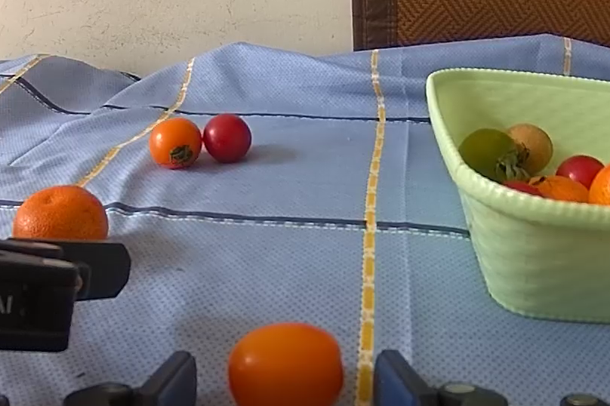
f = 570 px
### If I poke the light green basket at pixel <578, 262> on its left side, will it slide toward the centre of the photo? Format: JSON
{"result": "no"}

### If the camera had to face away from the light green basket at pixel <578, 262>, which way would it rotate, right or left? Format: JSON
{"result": "left"}

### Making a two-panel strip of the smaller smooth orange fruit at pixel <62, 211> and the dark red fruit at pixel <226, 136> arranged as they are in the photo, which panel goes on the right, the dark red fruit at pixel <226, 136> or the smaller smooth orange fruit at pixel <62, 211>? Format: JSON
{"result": "the dark red fruit"}

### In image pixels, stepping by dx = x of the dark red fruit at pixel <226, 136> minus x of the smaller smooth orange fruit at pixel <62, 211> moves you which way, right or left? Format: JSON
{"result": "right"}

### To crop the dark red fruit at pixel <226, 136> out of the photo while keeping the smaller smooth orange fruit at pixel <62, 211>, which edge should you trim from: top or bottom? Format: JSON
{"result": "top"}

